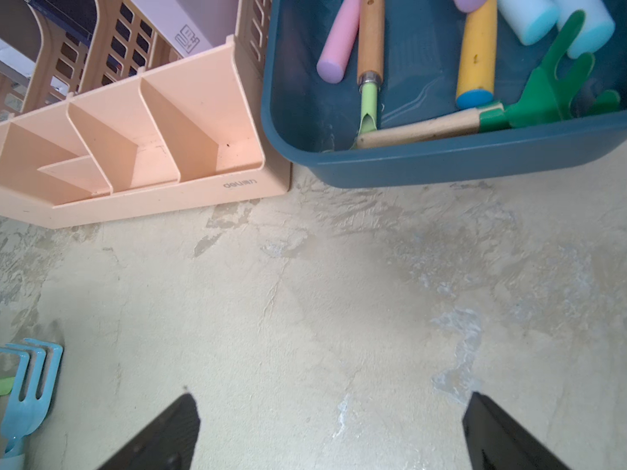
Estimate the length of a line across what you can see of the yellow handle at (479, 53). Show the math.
Actual size ≈ 2.4 cm
Opposite edges: (460, 52), (495, 54)
Size in pixels = √((495 − 460)² + (54 − 52)²) = 35 px
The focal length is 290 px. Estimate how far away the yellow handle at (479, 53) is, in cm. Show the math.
Depth = focal length × actual size / size in pixels = 290 × 2.4 / 35 = 19.9 cm
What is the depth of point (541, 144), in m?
0.15
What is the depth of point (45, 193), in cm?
29.0
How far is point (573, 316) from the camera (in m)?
0.18
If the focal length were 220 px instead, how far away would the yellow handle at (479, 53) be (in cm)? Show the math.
Depth = focal length × actual size / size in pixels = 220 × 2.4 / 35 = 15.1 cm
